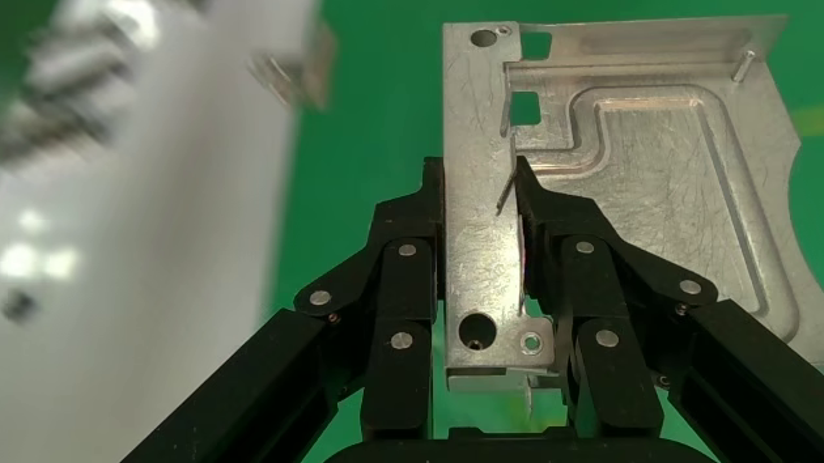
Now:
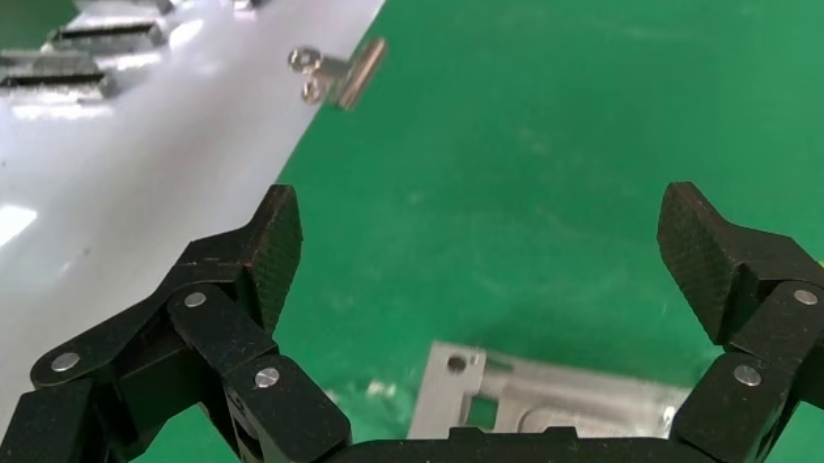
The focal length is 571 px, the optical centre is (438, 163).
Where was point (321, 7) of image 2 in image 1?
out of view
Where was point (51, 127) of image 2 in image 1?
[62, 183]
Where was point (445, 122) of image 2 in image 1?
[410, 93]
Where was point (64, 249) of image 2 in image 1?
[123, 288]
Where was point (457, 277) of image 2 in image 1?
hidden
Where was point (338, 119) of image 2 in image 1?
[317, 118]
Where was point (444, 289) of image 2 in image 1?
hidden
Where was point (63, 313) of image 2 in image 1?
[147, 341]
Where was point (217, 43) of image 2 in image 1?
[176, 55]
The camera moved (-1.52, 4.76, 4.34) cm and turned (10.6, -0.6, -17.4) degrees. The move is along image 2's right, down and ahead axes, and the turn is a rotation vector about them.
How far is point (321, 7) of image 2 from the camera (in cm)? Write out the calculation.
In image 1: out of view, so can't triangulate
Depth by eye ≈ 67.1 cm
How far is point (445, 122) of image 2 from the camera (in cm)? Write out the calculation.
In image 1: (410, 93)
Lens distortion: small
Corrected for the turn = (410, 93) rotated by (-10.6, 0.6, 17.4) degrees = (422, 193)
Parallax in y = 193 − 122 = 71 px
Pixels from centre = 193 − 163 = 30 px
Depth = (focal length × move down − pixels from centre × move ahead) ÷ parallax = (571 × 4.76 − 30 × 4.34) ÷ 71 = (2717.96 − 130.2) ÷ 71 = 2587.76 ÷ 71 = 36.4 cm
